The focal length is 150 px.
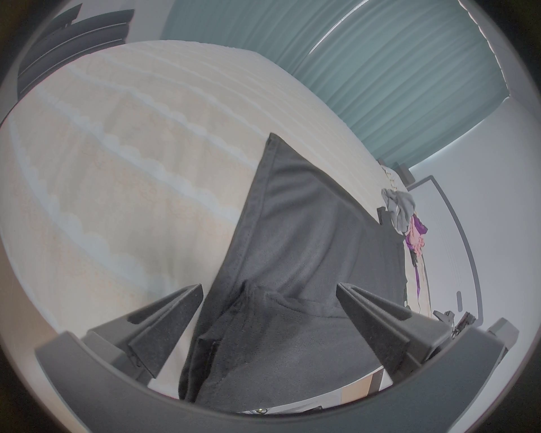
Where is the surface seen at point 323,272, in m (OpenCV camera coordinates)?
(0.063, 0.066, 0.161)

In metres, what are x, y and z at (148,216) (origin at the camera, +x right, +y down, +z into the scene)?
(-0.090, 0.000, 0.090)

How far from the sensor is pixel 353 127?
4.188ft

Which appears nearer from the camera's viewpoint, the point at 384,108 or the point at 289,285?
the point at 289,285

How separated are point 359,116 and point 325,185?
1.56 metres

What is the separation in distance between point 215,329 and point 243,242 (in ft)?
0.24

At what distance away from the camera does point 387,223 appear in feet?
1.33

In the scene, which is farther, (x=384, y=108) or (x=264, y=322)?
(x=384, y=108)

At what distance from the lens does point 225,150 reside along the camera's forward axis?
0.16 m

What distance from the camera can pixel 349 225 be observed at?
0.24 m

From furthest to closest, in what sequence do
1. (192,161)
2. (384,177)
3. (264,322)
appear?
(384,177) → (192,161) → (264,322)

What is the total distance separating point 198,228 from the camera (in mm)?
109

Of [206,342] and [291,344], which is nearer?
[206,342]

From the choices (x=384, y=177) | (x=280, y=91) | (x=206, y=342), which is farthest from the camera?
(x=384, y=177)

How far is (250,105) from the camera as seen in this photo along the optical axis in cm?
23.5

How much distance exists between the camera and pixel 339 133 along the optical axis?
1.899 ft

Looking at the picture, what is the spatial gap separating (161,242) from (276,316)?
107mm

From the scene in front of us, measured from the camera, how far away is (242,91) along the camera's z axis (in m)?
0.25

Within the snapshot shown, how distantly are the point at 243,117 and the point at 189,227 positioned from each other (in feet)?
0.64

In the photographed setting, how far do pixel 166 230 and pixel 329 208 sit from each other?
0.22 metres

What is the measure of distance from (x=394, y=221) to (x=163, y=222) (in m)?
0.74

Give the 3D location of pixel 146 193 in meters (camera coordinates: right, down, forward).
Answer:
(-0.097, -0.018, 0.093)

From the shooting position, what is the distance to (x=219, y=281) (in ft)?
0.33
